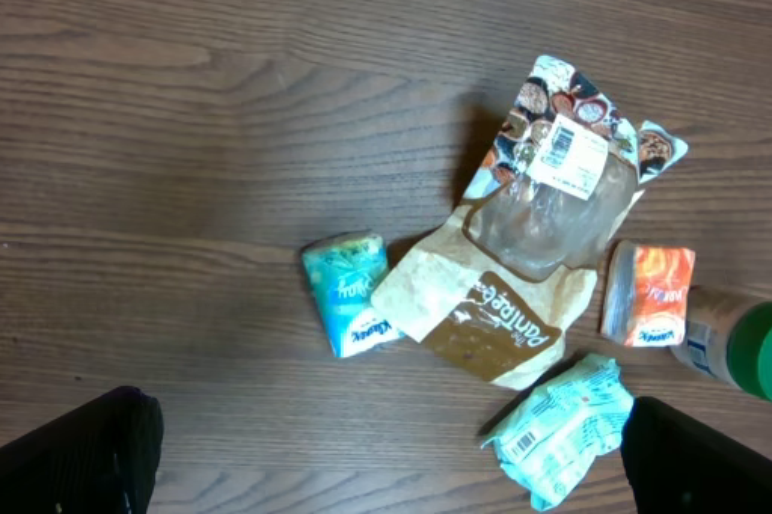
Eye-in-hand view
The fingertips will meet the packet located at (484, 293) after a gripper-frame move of 6 centimetres to the right, 9 centimetres down and 19 centimetres forward.
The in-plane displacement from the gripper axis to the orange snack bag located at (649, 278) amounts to 19 centimetres to the right and 10 centimetres down.
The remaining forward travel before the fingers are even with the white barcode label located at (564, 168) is 22 centimetres.
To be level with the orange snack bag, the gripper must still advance 23 centimetres.
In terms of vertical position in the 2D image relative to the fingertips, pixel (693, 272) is further up.
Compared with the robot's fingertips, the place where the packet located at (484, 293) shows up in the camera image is higher.
